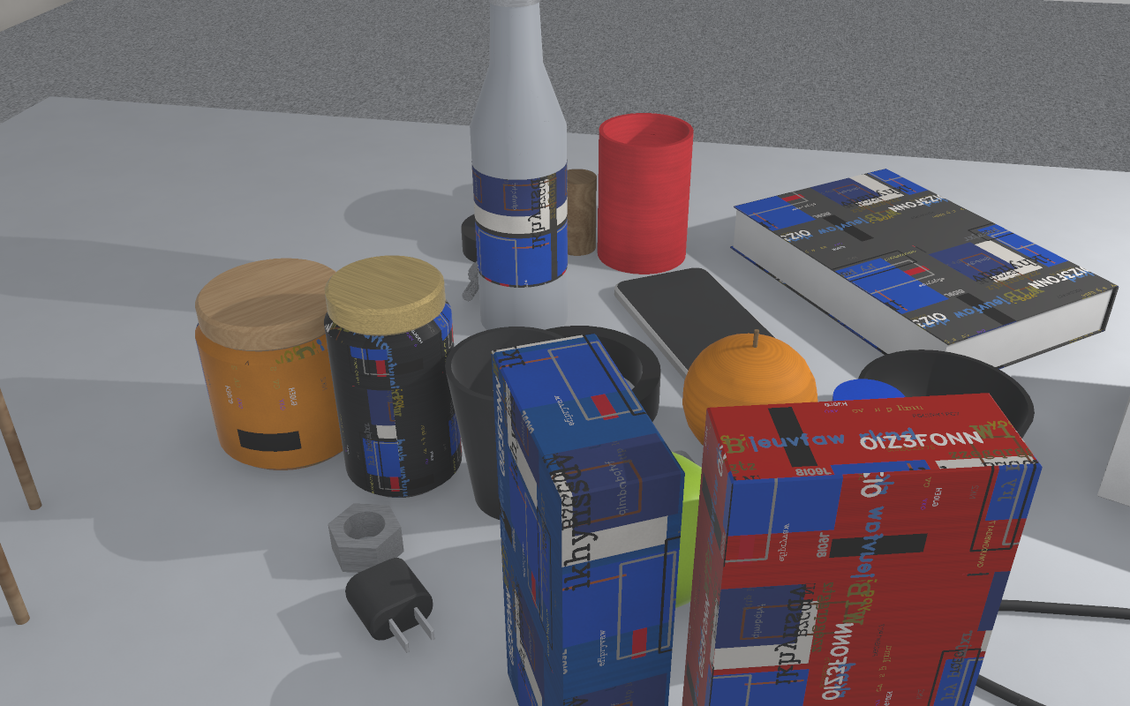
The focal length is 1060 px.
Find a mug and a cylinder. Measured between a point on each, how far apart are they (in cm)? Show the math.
Mug: at (644, 191), depth ≈ 74.6 cm
Cylinder: at (581, 211), depth ≈ 78.7 cm
Offset in the image plane ≈ 4.4 cm
Depth offset = 78.7 − 74.6 = 4.1 cm
Distance = √(offset in the image plane² + depth offset²) = √(4.4² + 4.1²) = 6.0 cm
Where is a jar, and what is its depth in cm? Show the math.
Pixel: (393, 374)
Edge pixels: (382, 255), (402, 496)
Size in pixels = √((402 − 382)² + (496 − 255)²) = 242 px
Real size ≈ 12.7 cm
Distance from the camera = focal length × real size / size in pixels = 1060 × 12.7 / 242 = 55.6 cm
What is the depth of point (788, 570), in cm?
32.1
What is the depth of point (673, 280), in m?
0.757
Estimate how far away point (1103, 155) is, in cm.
315.5
